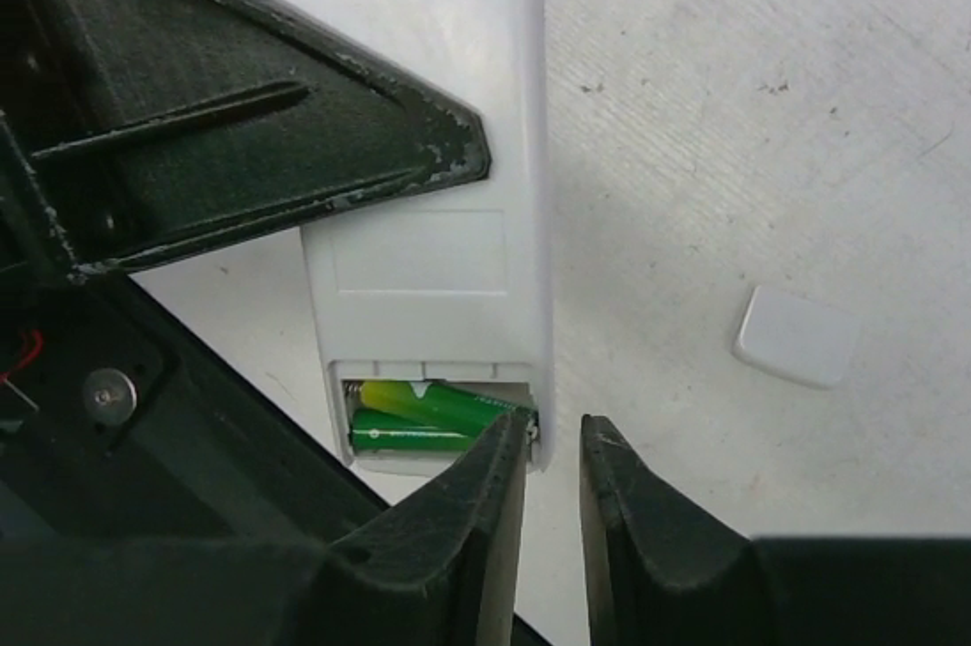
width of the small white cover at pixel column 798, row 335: 5.0 cm
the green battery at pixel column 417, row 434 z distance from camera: 16.8 cm
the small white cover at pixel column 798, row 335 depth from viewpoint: 30.7 cm
